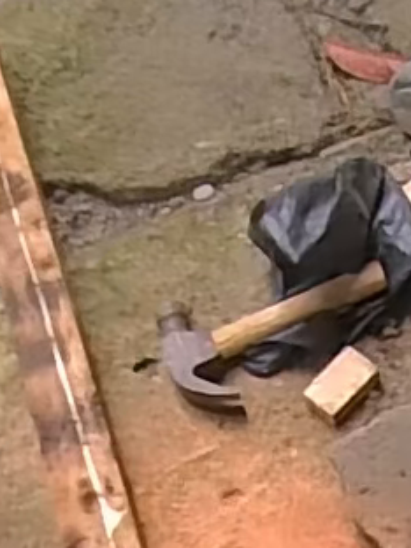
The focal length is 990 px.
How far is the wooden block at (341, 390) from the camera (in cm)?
87.4
